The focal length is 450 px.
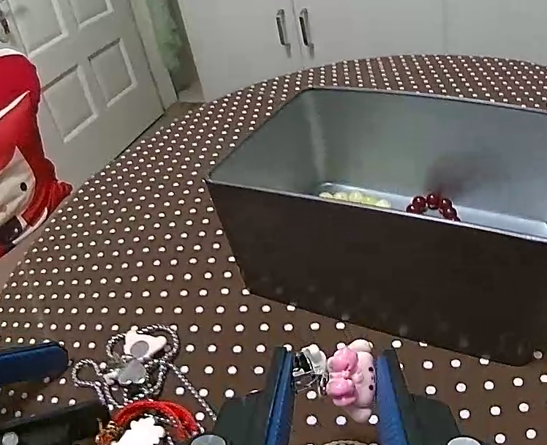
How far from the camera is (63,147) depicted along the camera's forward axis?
177.6 centimetres

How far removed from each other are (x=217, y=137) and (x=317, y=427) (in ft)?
0.863

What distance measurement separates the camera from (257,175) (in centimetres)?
21.9

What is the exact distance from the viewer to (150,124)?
2.261 metres

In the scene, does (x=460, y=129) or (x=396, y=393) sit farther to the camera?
(x=460, y=129)

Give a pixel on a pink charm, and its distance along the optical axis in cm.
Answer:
(351,373), 11.2 cm

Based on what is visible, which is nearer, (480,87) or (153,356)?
(153,356)

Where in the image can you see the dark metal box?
(393, 278)

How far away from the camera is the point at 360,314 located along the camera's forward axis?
7.35 inches

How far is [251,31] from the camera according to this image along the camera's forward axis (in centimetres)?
113.0

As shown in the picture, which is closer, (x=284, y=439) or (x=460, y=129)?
(x=284, y=439)

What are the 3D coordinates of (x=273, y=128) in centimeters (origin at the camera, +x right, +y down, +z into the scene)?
(0.0, -4.7, 22.3)

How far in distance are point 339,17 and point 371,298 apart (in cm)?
94.8

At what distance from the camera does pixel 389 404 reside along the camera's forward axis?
0.304 feet

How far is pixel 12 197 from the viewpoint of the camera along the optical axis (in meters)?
0.860

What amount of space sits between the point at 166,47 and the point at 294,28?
1403mm

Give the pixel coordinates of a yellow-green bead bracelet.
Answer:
(355,197)

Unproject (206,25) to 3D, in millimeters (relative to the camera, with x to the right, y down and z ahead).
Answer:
(-202, -559, 1198)

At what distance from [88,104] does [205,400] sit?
197.5 centimetres

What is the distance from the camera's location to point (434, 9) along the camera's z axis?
2.728ft

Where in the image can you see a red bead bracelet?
[437,203]
